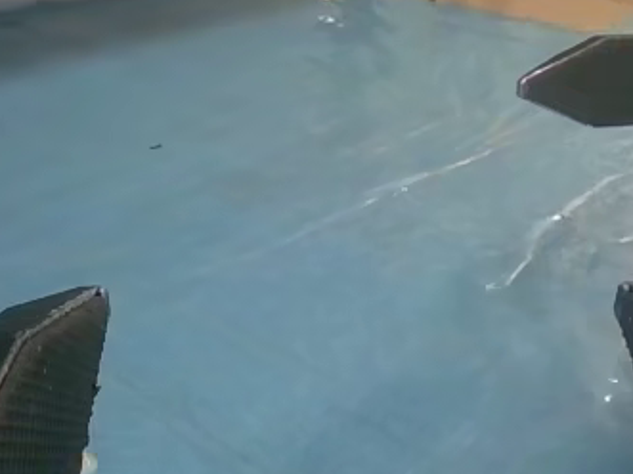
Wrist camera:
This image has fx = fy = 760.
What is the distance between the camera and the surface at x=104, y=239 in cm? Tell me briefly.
Looks like 28 cm.

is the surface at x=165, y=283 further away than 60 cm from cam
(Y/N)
N

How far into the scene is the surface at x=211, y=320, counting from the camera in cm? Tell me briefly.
Somewhere near 24 cm.

